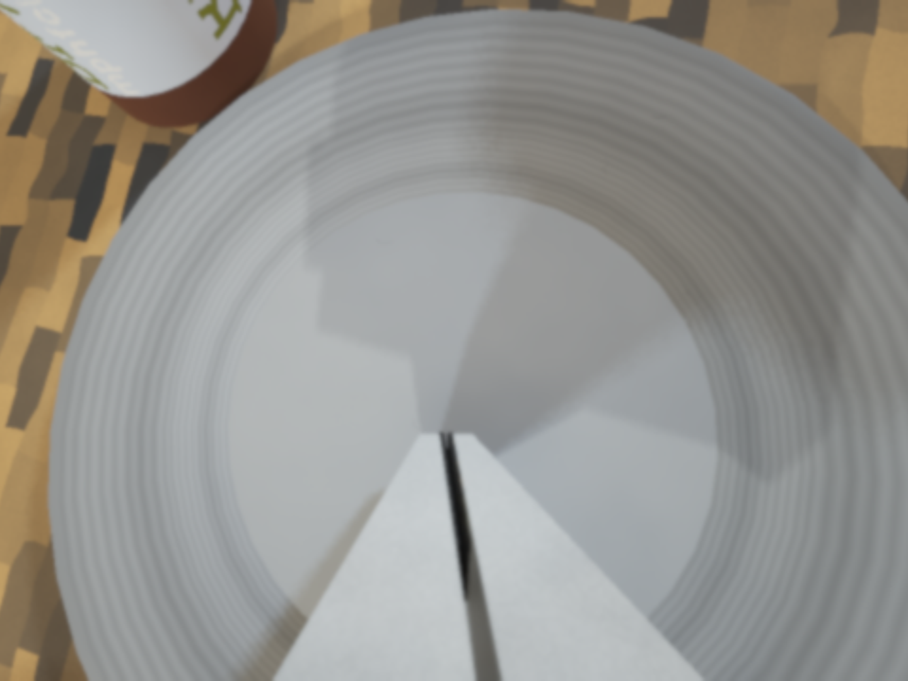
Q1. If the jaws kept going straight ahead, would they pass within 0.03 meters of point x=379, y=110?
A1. No

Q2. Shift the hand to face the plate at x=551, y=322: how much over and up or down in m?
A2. 0.03 meters right, 0.03 meters up

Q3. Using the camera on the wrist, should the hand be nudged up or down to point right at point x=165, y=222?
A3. Up

